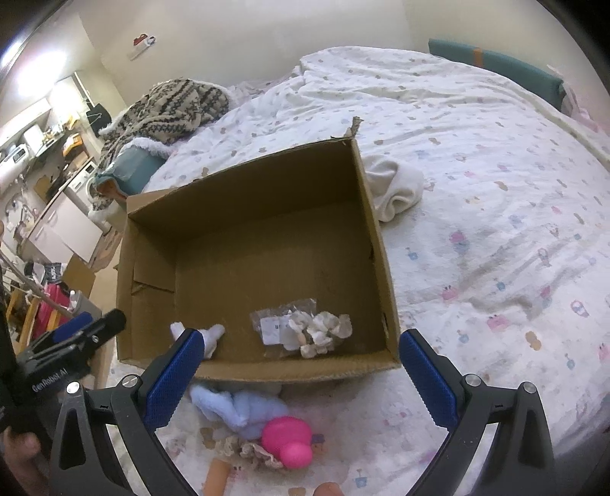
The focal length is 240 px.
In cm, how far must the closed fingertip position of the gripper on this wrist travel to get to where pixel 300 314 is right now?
8.7

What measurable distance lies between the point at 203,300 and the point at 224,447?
189 millimetres

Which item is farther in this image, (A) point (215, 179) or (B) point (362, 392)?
(A) point (215, 179)

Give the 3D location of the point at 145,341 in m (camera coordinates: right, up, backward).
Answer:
(-0.198, -0.095, -0.233)

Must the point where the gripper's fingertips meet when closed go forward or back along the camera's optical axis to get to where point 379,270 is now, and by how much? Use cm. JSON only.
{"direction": "forward", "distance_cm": 5.4}

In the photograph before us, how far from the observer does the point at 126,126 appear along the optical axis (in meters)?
0.79

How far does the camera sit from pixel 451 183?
0.29m

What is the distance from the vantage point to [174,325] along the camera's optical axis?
0.22 metres

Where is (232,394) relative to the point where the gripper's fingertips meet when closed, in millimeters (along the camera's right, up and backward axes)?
(-60, -73, -40)

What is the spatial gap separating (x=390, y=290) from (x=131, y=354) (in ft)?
0.92

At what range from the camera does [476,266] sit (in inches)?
8.64

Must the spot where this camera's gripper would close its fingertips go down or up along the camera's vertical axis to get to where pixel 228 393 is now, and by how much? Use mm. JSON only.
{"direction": "down", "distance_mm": 69}

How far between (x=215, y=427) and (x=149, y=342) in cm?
13.4

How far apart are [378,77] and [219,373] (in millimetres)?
1181

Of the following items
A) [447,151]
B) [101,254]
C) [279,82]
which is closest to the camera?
[447,151]

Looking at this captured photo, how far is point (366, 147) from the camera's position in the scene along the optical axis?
41.6cm

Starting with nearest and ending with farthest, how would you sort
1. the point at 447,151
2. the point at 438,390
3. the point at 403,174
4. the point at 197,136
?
the point at 438,390, the point at 403,174, the point at 447,151, the point at 197,136

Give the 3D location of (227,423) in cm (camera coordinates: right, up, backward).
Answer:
(-6.0, -12.7, -15.0)

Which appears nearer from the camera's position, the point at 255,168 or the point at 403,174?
the point at 255,168

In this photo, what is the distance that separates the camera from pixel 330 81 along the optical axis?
791 mm

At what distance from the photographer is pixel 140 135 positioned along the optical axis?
20.27 inches

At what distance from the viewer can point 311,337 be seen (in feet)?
0.68

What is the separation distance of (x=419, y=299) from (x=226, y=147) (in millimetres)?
666

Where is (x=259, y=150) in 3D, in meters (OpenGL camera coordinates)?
(-0.116, 0.299, -0.558)

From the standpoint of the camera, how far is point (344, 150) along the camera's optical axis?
0.19 meters

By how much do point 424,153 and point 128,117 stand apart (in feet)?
4.35

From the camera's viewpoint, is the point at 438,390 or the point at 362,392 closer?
the point at 438,390
